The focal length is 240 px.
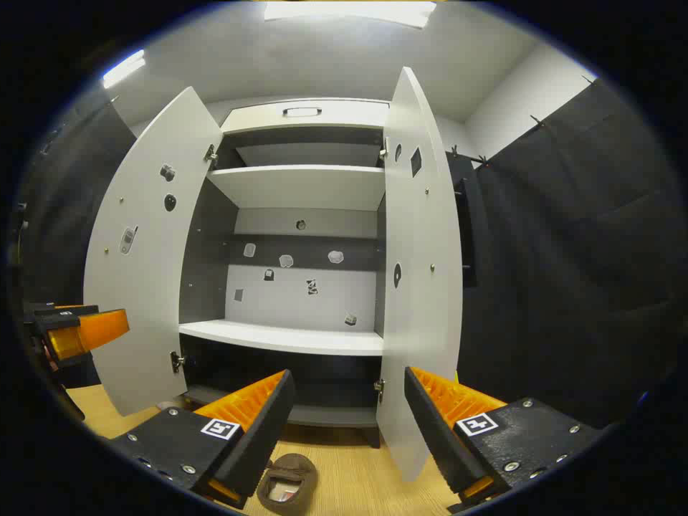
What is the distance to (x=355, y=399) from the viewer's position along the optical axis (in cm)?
45.9

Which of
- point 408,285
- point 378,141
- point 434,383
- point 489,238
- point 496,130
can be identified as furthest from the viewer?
point 496,130

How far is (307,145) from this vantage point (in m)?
0.60

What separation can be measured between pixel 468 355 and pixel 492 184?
95.3 cm

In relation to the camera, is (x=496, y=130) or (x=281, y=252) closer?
(x=281, y=252)

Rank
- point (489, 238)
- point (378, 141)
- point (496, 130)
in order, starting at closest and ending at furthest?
point (378, 141)
point (489, 238)
point (496, 130)

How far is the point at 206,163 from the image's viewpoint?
455 mm

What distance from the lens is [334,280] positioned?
2.445ft

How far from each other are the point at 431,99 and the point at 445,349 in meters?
2.24

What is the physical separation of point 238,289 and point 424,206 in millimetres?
686

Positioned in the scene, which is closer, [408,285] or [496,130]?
[408,285]

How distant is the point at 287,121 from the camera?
1.605 feet

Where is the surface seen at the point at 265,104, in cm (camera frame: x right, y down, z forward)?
(-23.7, -52.4, 51.1)

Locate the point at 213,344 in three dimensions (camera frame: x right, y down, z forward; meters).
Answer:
(-0.396, 0.294, 0.567)

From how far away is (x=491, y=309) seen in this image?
0.85 meters

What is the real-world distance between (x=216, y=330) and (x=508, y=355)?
1.05 meters

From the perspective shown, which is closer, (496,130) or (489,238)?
(489,238)

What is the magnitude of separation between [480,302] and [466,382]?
0.42 metres

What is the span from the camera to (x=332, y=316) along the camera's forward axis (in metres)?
0.72

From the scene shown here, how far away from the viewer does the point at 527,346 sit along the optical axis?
24.22 inches

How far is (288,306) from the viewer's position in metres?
0.72

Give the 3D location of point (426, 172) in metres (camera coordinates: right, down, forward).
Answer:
(0.094, -0.113, 0.236)

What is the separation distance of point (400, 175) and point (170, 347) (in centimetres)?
61.2
